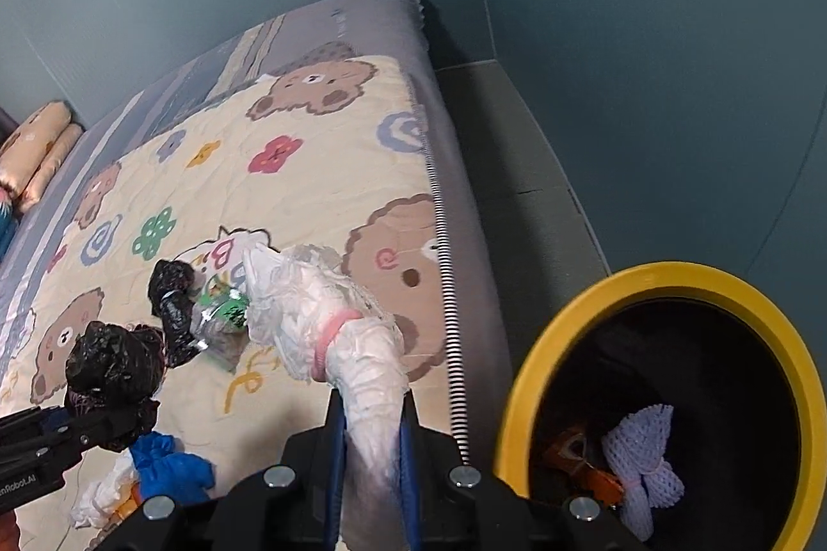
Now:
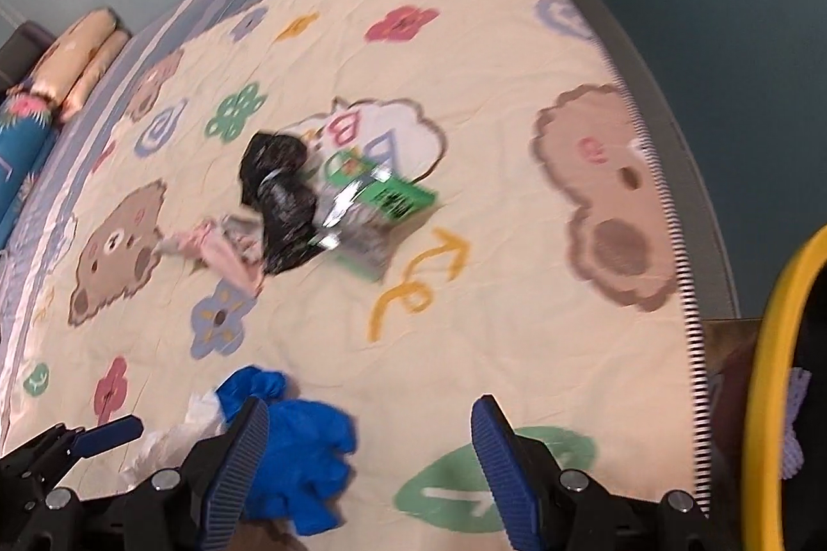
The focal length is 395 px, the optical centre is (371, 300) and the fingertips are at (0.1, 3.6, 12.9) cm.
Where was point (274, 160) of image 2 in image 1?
[169, 283]
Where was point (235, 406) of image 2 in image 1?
[141, 457]
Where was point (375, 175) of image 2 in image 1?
[231, 294]
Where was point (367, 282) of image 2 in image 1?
[225, 372]
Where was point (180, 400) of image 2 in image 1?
[112, 457]
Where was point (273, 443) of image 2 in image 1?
[161, 479]
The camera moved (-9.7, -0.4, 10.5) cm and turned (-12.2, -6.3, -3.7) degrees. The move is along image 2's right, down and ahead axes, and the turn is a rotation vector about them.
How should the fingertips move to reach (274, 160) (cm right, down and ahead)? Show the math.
Match in image 1: (169, 283)
Lens distortion: too large to triangulate
Depth ~ 29.9 cm
Right of the camera ~ -7.8 cm
Down from the camera ~ -11.3 cm
Offset = (right, down, depth) - fingertips = (-7.8, -11.3, 29.9) - (0.1, 3.6, 12.9) = (-7.9, -14.9, 17.0) cm
Between the fingers? no
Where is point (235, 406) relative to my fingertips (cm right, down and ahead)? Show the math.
Match in image 1: (141, 457)
Lens distortion: too large to triangulate
Depth ~ 23.7 cm
Right of the camera ~ -8.7 cm
Down from the camera ~ 6.8 cm
Offset = (right, down, depth) - fingertips = (-8.7, 6.8, 23.7) - (0.1, 3.6, 12.9) = (-8.8, 3.2, 10.8) cm
Between the fingers? no
